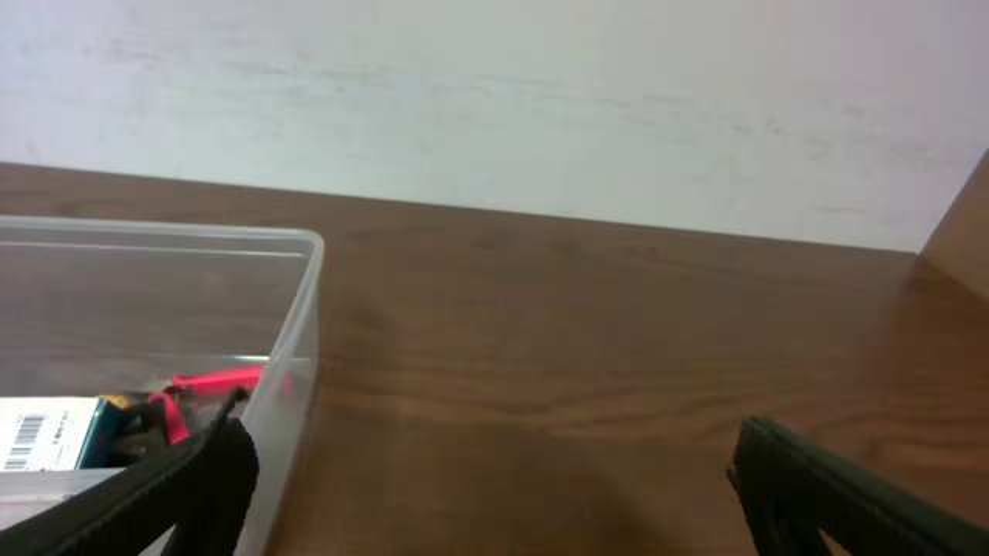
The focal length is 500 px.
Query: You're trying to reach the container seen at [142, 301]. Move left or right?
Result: The side of the gripper that the container seen at [142, 301] is on is the left.
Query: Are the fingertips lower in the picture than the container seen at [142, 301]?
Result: Yes.
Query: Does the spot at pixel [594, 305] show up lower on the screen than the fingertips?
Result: No.
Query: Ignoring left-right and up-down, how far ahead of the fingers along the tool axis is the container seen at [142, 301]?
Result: Measured along the approach axis, the fingertips are short of the container seen at [142, 301] by 0.226 m.
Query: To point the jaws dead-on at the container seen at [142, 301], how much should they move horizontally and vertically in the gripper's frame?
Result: To line the gripper up with the container seen at [142, 301] in its own frame, it should move 0.237 m left and 0.085 m down.
